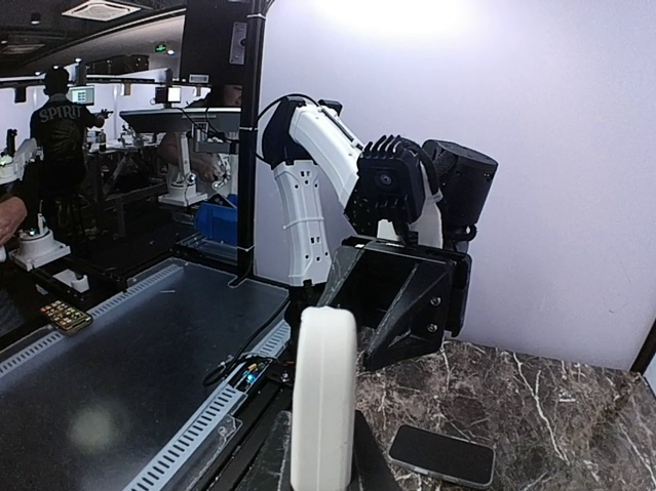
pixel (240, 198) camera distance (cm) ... 78.1
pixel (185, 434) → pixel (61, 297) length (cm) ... 49.9
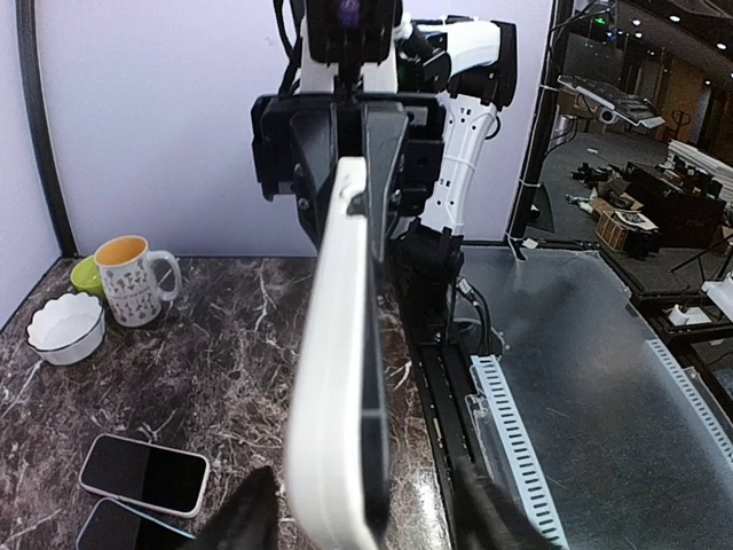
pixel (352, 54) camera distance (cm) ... 14.8
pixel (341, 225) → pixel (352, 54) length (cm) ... 8.5
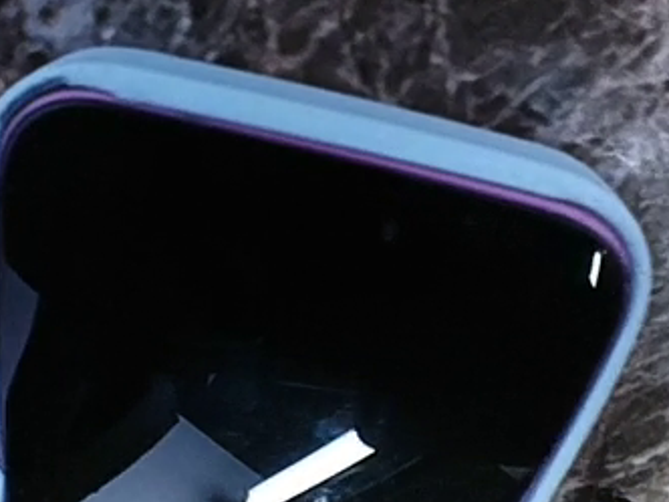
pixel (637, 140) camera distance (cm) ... 7.5
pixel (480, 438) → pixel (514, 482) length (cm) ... 1.1
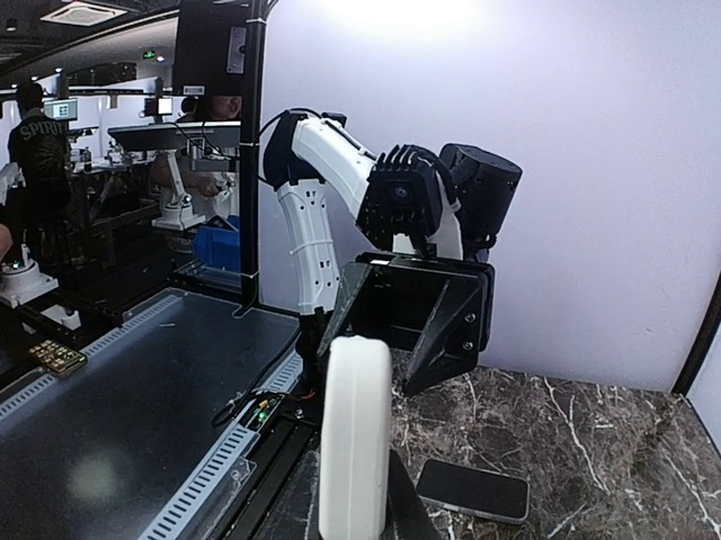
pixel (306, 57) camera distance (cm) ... 64.1
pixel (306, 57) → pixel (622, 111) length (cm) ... 57.8
